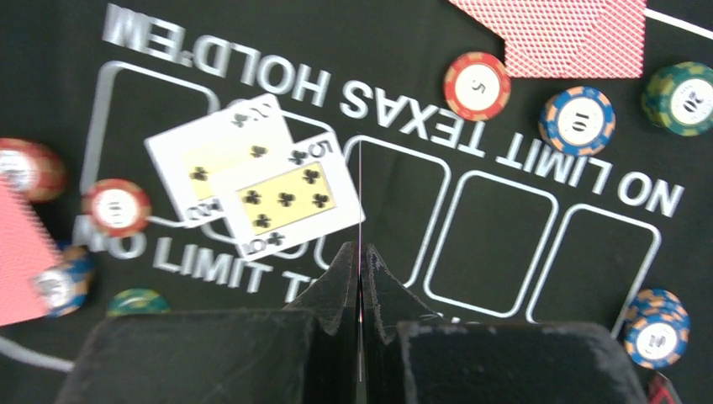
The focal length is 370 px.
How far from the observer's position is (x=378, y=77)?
0.230 metres

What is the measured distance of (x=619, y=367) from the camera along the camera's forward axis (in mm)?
31

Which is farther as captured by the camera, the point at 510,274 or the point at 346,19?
the point at 510,274

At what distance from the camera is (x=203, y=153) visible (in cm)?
23.6

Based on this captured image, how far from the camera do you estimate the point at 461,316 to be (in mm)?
261

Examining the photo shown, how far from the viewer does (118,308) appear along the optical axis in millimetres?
249

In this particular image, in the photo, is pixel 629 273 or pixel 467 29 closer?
pixel 467 29

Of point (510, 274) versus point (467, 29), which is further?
point (510, 274)

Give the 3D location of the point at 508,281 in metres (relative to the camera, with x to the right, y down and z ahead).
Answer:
(0.102, 0.052, 0.257)

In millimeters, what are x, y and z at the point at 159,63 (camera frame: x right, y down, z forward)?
(-127, -89, 226)

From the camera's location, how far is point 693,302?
0.862ft

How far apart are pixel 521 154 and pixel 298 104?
0.149m

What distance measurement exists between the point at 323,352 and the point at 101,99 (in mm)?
261

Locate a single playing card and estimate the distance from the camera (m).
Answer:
(354, 202), 0.244 m

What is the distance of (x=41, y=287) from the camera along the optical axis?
0.775 feet

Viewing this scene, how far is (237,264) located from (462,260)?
0.155 metres

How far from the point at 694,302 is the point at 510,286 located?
0.452ft

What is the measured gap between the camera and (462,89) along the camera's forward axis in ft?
0.721
